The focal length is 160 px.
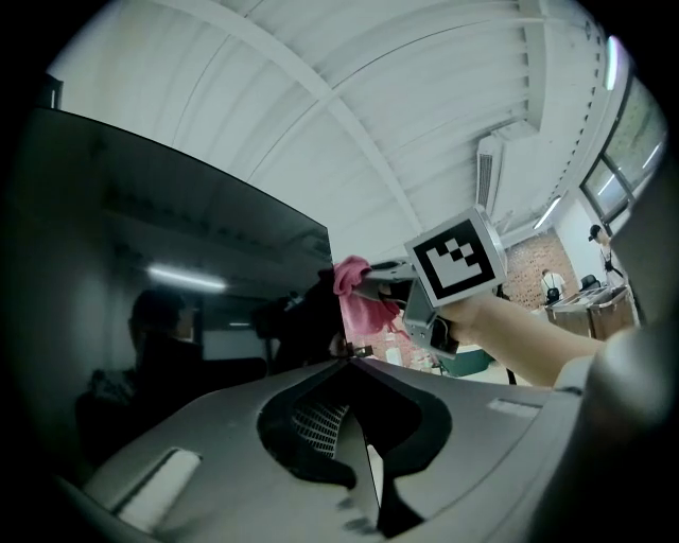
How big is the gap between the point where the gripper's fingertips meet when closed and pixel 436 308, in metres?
0.08

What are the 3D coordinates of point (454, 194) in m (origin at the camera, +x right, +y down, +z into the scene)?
(1.494, -1.055, 1.767)

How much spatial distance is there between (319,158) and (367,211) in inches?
36.21

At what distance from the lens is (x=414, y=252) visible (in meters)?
0.13

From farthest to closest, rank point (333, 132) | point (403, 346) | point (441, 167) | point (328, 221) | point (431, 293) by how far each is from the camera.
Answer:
point (403, 346)
point (328, 221)
point (441, 167)
point (333, 132)
point (431, 293)

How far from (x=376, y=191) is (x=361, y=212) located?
1.172 ft

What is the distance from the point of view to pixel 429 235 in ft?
0.39

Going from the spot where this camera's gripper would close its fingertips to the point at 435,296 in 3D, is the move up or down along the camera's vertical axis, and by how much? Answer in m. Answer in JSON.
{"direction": "up", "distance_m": 0.033}

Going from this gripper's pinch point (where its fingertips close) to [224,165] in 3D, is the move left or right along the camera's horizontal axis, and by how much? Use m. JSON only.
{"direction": "left", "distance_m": 1.014}

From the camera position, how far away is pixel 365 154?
3.948ft

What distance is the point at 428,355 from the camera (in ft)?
10.89

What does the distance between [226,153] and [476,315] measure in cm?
166.9

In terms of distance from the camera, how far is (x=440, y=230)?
114 mm

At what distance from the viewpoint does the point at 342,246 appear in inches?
104.49

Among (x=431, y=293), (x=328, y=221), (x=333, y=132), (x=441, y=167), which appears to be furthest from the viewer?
(x=328, y=221)

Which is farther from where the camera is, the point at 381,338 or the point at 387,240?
the point at 381,338

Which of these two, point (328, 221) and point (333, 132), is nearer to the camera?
point (333, 132)

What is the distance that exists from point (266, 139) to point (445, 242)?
1.45m

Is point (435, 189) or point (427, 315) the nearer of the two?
point (427, 315)

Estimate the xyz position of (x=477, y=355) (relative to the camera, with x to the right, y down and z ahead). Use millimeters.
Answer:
(2820, 1732, 2540)

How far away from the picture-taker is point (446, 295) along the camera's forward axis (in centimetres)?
12.2

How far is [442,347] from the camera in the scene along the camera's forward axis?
0.16m

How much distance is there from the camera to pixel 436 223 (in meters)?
2.34

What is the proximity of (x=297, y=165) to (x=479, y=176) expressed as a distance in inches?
76.00

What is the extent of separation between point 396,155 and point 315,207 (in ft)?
3.28

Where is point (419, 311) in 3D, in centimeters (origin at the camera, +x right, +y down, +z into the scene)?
(7.4, 3.7, 14.5)

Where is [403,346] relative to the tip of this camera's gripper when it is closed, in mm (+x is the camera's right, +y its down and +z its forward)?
(1570, 1852, 3704)
